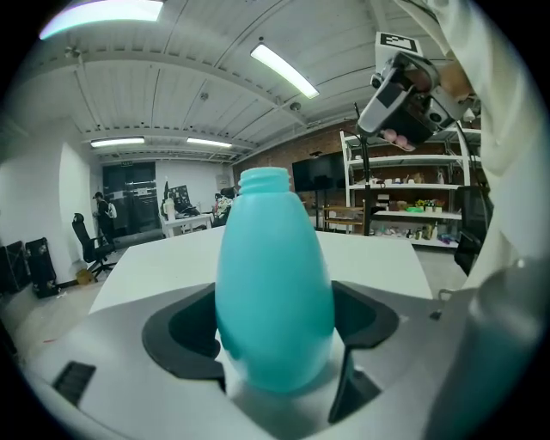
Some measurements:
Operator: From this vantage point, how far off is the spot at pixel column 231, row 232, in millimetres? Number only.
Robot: 57
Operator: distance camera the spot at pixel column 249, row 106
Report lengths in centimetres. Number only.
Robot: 226.9
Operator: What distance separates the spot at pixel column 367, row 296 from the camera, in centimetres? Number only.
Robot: 4.7
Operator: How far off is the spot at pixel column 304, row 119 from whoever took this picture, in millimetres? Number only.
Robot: 2645
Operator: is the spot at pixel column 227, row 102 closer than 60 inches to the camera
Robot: No
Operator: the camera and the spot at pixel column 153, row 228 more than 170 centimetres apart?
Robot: Yes
